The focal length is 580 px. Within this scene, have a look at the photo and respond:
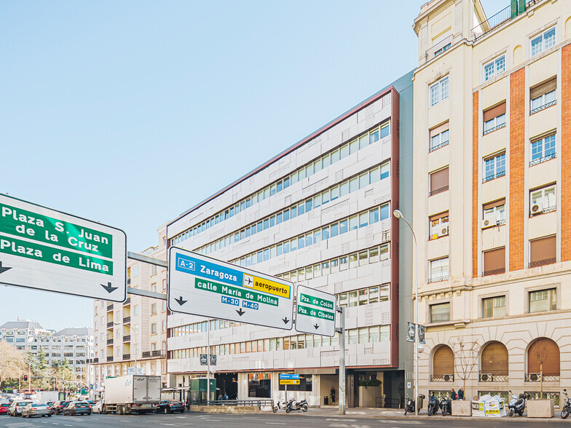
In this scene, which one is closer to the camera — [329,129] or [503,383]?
[503,383]

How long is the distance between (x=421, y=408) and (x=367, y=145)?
2006 centimetres

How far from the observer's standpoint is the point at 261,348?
58.3 m

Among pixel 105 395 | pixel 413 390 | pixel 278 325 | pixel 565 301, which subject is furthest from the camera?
pixel 105 395

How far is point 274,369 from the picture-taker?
5571 cm

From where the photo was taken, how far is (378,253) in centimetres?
4380

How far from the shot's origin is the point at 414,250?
1599 inches

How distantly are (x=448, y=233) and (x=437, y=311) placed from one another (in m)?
5.09

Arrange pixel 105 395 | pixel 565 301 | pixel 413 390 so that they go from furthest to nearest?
pixel 105 395, pixel 413 390, pixel 565 301

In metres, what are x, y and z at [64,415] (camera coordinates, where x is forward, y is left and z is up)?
(53.17, 20.26, -18.52)

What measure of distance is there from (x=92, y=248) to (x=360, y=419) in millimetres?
19461

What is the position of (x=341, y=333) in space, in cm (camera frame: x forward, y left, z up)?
(2616, -250, -534)

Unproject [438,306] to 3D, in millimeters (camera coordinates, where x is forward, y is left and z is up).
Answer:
(37714, -9890, -5944)

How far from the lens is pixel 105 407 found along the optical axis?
51315 mm

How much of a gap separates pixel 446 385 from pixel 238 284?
22.1 metres

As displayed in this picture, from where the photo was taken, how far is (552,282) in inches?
1241

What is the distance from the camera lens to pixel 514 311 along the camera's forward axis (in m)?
33.3

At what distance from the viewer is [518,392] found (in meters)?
32.3

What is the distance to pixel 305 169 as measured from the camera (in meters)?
53.9

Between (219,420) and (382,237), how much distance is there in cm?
1820

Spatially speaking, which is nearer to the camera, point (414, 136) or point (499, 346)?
point (499, 346)

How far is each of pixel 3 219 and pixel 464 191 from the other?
30555mm

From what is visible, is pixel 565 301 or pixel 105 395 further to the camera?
pixel 105 395
